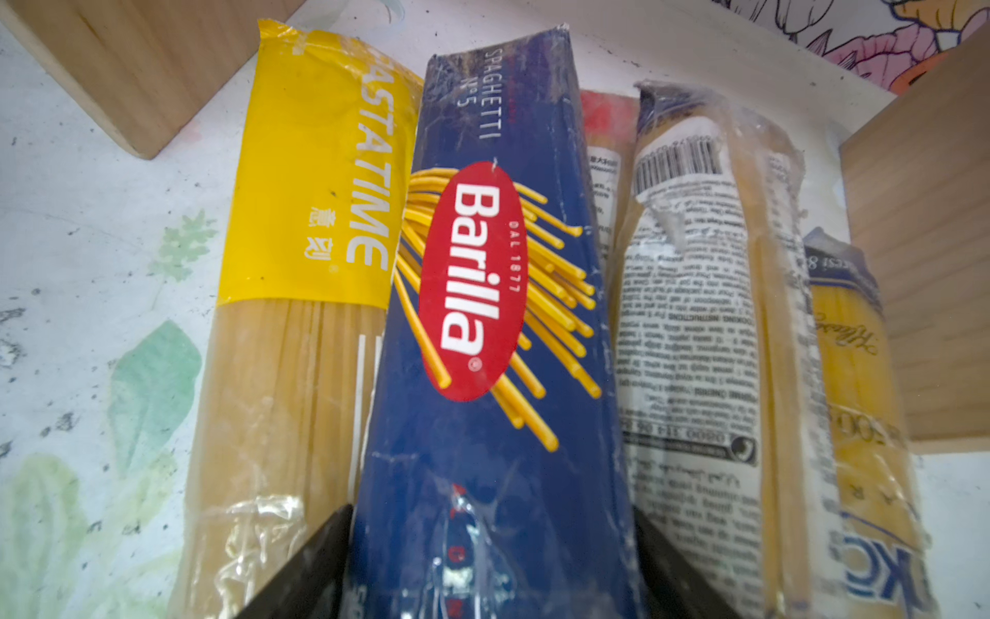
<question>Which would a tape measure from the camera show a bigger reading for, the yellow pack @ x=335, y=99 or the dark blue Barilla pack @ x=493, y=519?
(a) the yellow pack (b) the dark blue Barilla pack</question>
<answer>a</answer>
<question>Always grabbing the rightmost remaining item in view, which of the dark blue Barilla pack @ x=493, y=519 or the yellow pack @ x=335, y=99 gets picked second?
(a) the dark blue Barilla pack (b) the yellow pack</question>
<answer>b</answer>
<question>Someone meant to say 'the left one' of the dark blue Barilla pack @ x=493, y=519 and the yellow pack @ x=335, y=99, as the camera sees them, but said 'the right one' by mistake. Which did they intend, the yellow pack @ x=335, y=99 or the dark blue Barilla pack @ x=493, y=519?
(a) the yellow pack (b) the dark blue Barilla pack</question>
<answer>a</answer>
<question>If a point cloud filter discards everything beyond a cutoff distance, which of the dark blue Barilla pack @ x=493, y=519 or the yellow pack @ x=335, y=99 could survive while the other is cut?
(a) the yellow pack (b) the dark blue Barilla pack</question>
<answer>b</answer>
<question>In a y-up frame laid over the photo, is the y component of the offset vector from the dark blue Barilla pack @ x=493, y=519 toward the yellow pack @ x=335, y=99 negative or positive?
(a) negative (b) positive</question>
<answer>b</answer>
